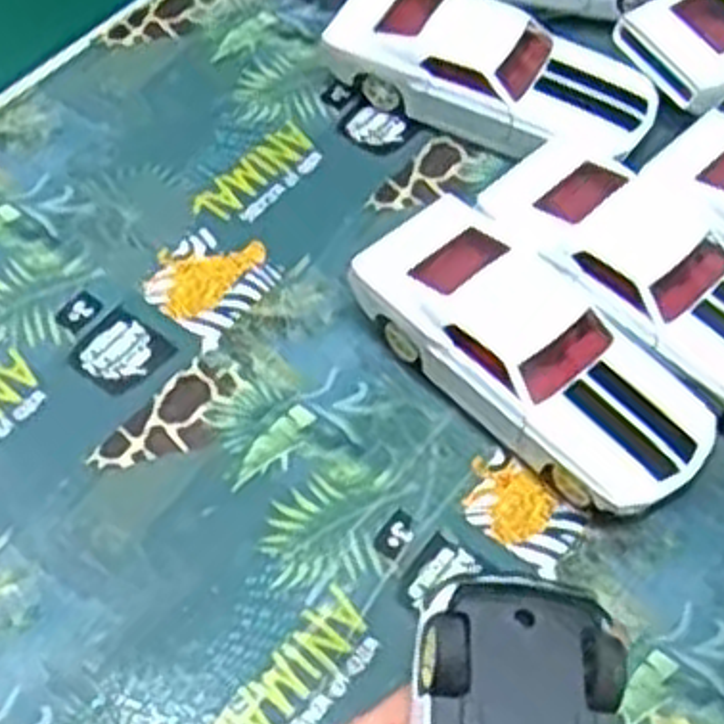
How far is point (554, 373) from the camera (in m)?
0.396
